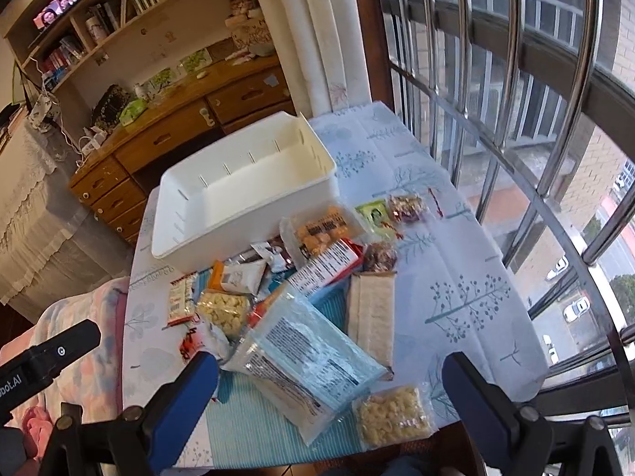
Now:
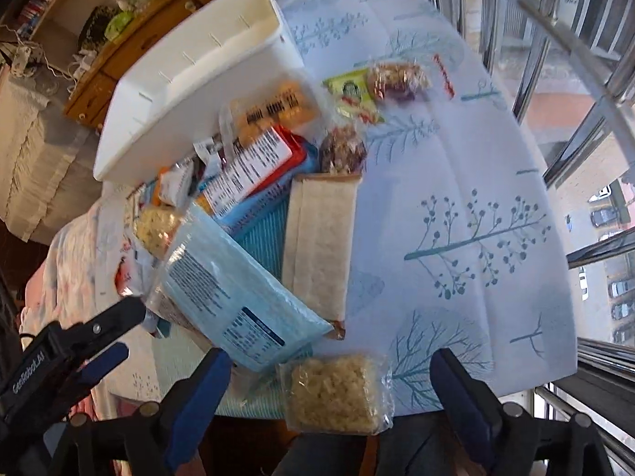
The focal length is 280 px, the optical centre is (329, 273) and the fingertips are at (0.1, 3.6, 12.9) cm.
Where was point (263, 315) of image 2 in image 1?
[343, 364]
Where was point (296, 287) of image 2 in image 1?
[359, 346]
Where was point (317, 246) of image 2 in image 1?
[373, 318]
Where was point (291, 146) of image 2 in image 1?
[356, 252]
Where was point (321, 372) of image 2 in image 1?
[384, 401]
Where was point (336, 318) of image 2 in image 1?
[388, 364]
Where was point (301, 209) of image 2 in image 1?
[359, 294]
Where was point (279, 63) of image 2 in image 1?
[330, 193]
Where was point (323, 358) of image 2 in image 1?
[382, 393]
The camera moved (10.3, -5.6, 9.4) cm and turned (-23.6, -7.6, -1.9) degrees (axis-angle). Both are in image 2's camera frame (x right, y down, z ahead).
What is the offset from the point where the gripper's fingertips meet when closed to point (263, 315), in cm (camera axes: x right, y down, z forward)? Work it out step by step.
In image 1: (343, 364)
Lens distortion: small
Corrected for the turn = (343, 364) rotated by (23.6, 7.6, 1.9) degrees = (379, 247)
Parallax in x = 379 - 263 = 116 px
Pixels from centre = 379 - 329 = 50 px
Depth = (focal length * move right - pixels from centre * move ahead) / parallax = (280 * 10.3 - 50 * 9.4) / 116 = (2884 - 470) / 116 = 2414 / 116 = 20.8 cm
Right of the camera = (x - centre x) * depth / focal length = (263 - 329) * 20.8 / 280 = -4.9 cm
Down from the camera = (y - centre y) * depth / focal length = (315 - 273) * 20.8 / 280 = 3.1 cm
From the fingertips = (right, down, depth) - fingertips = (-4.9, 3.1, 20.8) - (0.1, 3.6, 12.9) = (-5.0, -0.5, 7.9) cm
Would the fingertips close on that exact spot? no
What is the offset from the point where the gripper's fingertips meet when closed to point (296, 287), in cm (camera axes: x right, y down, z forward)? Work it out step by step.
In image 1: (359, 346)
Lens distortion: small
Corrected for the turn = (359, 346) rotated by (23.6, 7.6, 1.9) degrees = (396, 230)
Parallax in x = 396 - 296 = 100 px
Pixels from centre = 396 - 329 = 67 px
Depth = (focal length * move right - pixels from centre * move ahead) / parallax = (280 * 10.3 - 67 * 9.4) / 100 = (2884 - 629.8) / 100 = 2254.2 / 100 = 22.5 cm
Right of the camera = (x - centre x) * depth / focal length = (296 - 329) * 22.5 / 280 = -2.7 cm
Down from the camera = (y - centre y) * depth / focal length = (287 - 273) * 22.5 / 280 = 1.1 cm
From the fingertips = (right, down, depth) - fingertips = (-2.7, 1.1, 22.5) - (0.1, 3.6, 12.9) = (-2.8, -2.5, 9.6) cm
Would the fingertips close on that exact spot? no
